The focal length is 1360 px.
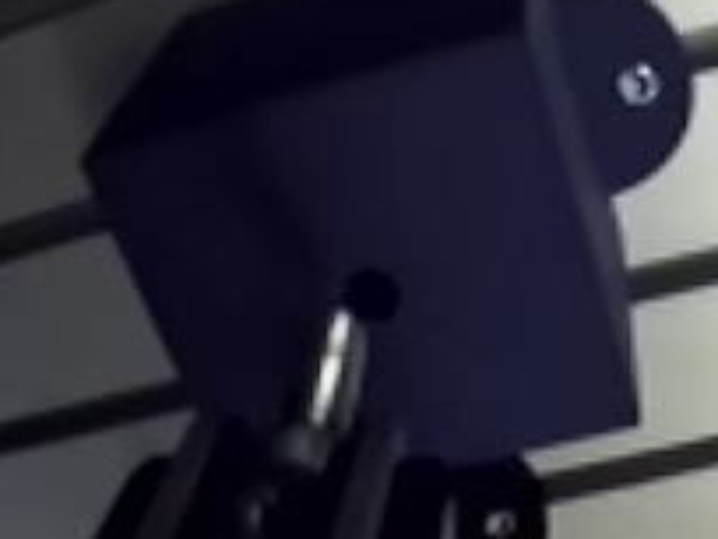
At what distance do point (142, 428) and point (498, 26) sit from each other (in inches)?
6.53

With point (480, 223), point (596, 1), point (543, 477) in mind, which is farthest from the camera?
point (543, 477)

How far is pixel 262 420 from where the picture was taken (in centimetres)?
23.5

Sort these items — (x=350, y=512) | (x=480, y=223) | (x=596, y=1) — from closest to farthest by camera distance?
(x=350, y=512) → (x=480, y=223) → (x=596, y=1)

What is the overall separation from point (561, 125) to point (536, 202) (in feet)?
0.042

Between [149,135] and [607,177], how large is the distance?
0.097m

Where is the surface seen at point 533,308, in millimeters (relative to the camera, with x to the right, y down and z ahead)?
(28, 6, 219)

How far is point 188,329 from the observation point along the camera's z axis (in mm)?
227

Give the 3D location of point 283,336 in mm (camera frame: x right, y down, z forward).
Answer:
(-13, 11, 226)

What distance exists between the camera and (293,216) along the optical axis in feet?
0.707

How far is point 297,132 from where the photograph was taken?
20.9cm

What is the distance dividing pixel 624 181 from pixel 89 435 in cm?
15.0

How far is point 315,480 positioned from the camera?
0.561 feet

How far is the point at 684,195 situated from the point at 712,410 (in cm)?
5.7

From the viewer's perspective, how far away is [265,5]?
0.259 meters

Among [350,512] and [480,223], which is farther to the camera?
[480,223]

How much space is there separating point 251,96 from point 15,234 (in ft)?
0.396

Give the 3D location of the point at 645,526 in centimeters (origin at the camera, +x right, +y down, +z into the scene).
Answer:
(7.1, 6.4, 32.8)

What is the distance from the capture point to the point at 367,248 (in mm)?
217

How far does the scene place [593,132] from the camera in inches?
10.19

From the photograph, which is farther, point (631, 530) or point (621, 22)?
point (631, 530)

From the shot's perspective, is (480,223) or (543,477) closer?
(480,223)

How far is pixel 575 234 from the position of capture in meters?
0.211
